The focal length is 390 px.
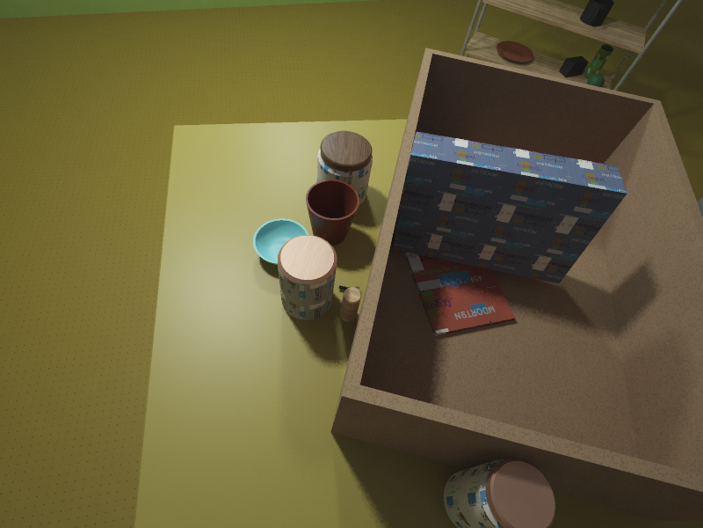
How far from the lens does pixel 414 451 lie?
1.515 ft

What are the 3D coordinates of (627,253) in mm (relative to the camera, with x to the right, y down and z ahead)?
(435, -16, 616)

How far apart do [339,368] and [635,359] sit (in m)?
0.411

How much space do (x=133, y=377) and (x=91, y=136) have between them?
1074mm

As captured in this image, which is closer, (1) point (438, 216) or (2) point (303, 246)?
(2) point (303, 246)

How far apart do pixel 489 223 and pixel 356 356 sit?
0.964 ft

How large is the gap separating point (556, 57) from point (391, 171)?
7.375 feet

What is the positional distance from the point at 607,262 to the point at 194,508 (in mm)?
702

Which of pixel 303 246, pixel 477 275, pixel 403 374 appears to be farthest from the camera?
pixel 477 275

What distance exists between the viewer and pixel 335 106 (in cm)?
187.8

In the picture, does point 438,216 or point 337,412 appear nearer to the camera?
point 337,412

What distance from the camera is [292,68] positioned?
6.614 ft

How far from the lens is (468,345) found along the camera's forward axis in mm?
559

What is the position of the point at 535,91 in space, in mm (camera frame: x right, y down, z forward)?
(316, -296, 672)

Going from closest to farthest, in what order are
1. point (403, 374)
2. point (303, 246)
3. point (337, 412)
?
1. point (337, 412)
2. point (303, 246)
3. point (403, 374)

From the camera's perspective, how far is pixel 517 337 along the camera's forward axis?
57.3 centimetres

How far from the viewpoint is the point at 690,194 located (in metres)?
0.530

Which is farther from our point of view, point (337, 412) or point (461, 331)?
point (461, 331)

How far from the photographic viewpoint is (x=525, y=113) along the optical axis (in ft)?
2.328

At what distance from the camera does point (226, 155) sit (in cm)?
71.9

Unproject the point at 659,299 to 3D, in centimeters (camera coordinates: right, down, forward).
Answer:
(41.5, 4.8, 52.8)

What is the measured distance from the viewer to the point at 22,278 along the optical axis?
124.3 centimetres

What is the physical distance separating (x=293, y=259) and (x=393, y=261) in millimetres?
199
